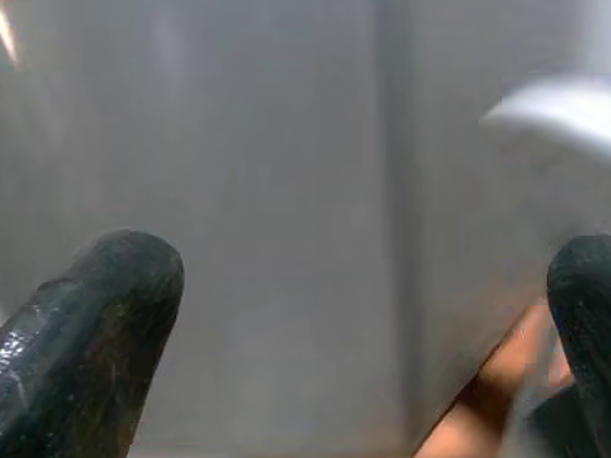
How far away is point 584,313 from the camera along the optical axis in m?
0.088

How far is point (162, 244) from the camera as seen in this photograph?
98 millimetres

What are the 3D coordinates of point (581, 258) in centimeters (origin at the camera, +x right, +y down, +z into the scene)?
(4.2, 0.4, 9.0)

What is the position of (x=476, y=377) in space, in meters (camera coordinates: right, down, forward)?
(0.245, 0.213, 0.839)

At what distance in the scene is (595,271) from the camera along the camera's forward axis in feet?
0.282

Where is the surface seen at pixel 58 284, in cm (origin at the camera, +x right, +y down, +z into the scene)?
(-3.2, 0.7, 7.6)

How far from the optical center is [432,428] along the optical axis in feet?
2.635

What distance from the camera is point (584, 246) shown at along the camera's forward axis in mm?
92

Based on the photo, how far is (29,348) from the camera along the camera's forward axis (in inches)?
2.53

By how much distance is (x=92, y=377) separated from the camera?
0.070 meters

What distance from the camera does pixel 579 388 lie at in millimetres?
91

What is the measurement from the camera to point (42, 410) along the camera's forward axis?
0.061m
